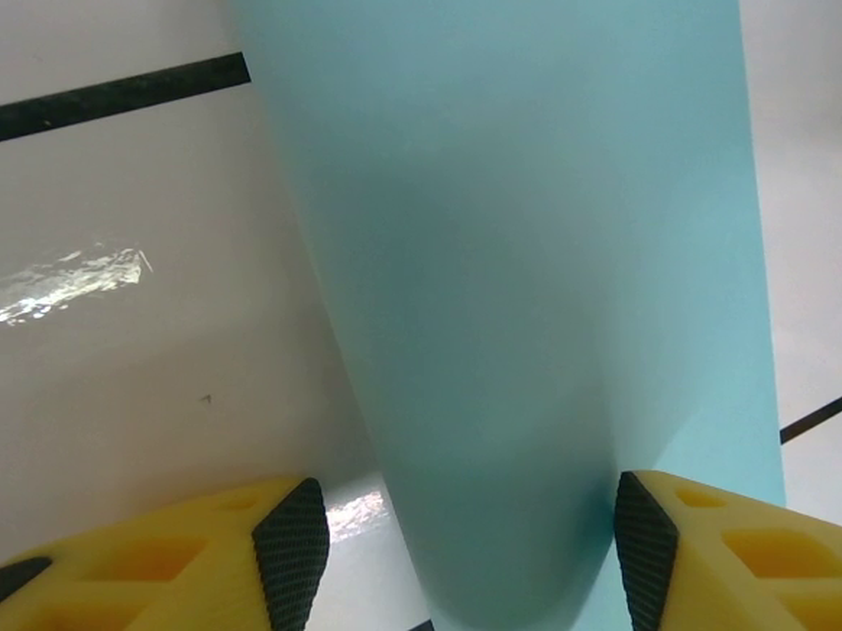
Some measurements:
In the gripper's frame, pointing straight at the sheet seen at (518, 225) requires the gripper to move up.
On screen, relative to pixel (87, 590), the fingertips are higher.
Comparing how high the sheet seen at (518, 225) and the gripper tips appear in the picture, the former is higher.
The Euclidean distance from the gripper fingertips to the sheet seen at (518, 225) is 4 centimetres.
